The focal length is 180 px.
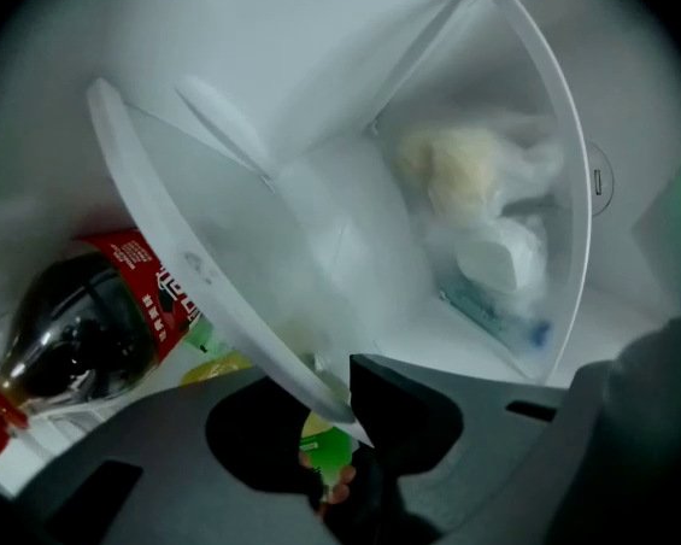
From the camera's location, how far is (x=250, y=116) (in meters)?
0.10

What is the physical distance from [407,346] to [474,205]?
0.28 meters

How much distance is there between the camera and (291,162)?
250 millimetres

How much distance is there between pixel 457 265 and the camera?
0.28 m

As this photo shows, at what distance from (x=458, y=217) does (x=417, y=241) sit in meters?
0.13

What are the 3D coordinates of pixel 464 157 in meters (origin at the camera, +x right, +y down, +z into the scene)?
(0.133, -0.121, 0.154)

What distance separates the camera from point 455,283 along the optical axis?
0.31m

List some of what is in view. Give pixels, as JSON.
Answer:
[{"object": "dark soda bottle", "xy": [78, 326]}]

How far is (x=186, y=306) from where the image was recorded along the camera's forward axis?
104mm

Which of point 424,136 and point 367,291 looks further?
point 367,291

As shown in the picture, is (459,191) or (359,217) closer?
(459,191)

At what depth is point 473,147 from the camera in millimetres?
144

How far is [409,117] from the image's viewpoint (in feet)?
0.61

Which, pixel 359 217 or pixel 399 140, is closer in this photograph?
pixel 399 140

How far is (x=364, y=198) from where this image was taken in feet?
0.98

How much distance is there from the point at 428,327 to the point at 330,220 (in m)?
0.29

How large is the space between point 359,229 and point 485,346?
0.983 ft

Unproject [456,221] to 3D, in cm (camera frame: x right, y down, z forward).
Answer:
(15.9, -7.0, 22.3)
